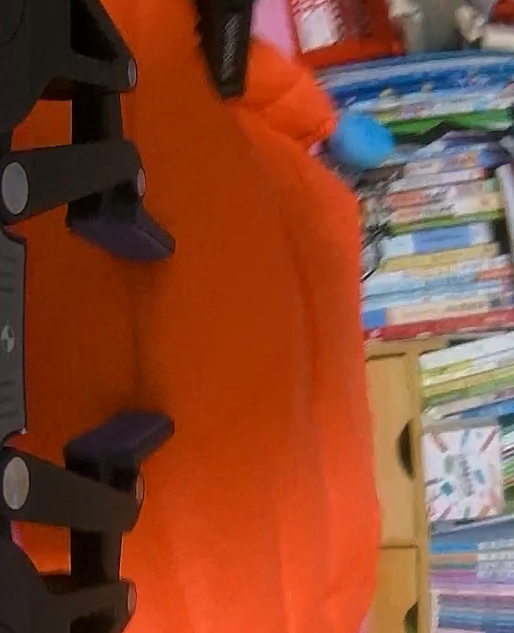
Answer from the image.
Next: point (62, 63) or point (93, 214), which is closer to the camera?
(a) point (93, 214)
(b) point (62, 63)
b
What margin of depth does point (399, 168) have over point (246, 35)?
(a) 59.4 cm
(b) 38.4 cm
b
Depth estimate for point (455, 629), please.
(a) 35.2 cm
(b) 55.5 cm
b
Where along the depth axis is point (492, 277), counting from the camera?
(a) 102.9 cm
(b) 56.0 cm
b
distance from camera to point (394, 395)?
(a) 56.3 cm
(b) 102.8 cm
a
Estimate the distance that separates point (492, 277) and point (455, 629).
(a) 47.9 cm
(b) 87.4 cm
a
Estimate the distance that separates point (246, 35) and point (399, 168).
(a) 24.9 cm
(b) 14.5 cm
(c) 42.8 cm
c
